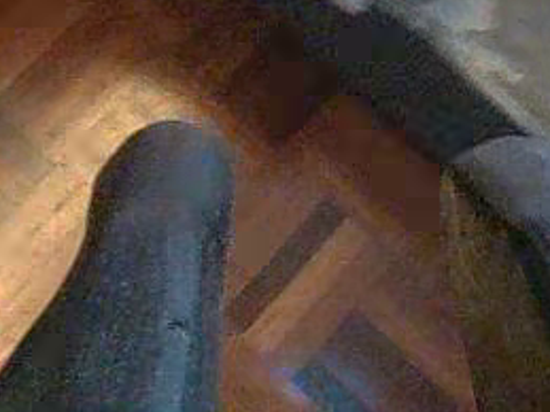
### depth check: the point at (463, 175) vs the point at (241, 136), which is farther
the point at (241, 136)

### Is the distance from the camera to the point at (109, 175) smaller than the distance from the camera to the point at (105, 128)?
yes

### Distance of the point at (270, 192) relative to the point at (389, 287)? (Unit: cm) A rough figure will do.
~12 centimetres

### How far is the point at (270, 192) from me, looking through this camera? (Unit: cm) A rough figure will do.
~69 centimetres

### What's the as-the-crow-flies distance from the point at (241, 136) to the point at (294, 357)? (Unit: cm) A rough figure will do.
~18 centimetres

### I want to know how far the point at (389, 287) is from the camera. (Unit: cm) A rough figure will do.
~68 centimetres

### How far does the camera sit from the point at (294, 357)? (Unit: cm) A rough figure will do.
~68 centimetres

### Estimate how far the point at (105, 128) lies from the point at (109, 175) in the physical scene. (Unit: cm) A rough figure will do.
~62 centimetres

